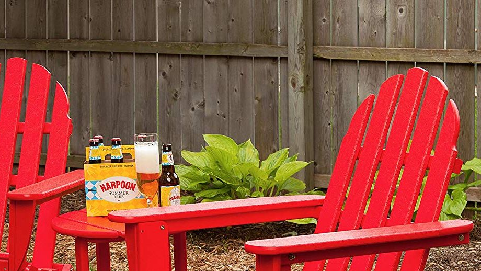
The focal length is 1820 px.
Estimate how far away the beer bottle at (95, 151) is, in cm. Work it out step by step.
Opposite edges: (94, 136), (94, 163)
Actual size ≈ 11.4 cm
Size in the image = 163 - 136 = 27 px
Distance = focal length · actual size / size in the image = 1820 · 11.4 / 27 = 768.4 cm
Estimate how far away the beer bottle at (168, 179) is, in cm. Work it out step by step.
Opposite edges: (168, 144), (170, 206)
Actual size ≈ 24.4 cm
Size in the image = √((170 - 168)² + (206 - 144)²) = 62 px
Distance = focal length · actual size / size in the image = 1820 · 24.4 / 62 = 716.3 cm
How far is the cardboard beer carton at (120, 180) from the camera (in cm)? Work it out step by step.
Opposite edges: (85, 192), (156, 192)
Actual size ≈ 29.0 cm
Size in the image = 156 - 85 = 71 px
Distance = focal length · actual size / size in the image = 1820 · 29.0 / 71 = 743.4 cm
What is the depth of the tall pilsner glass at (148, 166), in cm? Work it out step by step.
Opposite edges: (146, 133), (149, 207)
Actual size ≈ 29.1 cm
Size in the image = √((149 - 146)² + (207 - 133)²) = 74 px
Distance = focal length · actual size / size in the image = 1820 · 29.1 / 74 = 715.7 cm
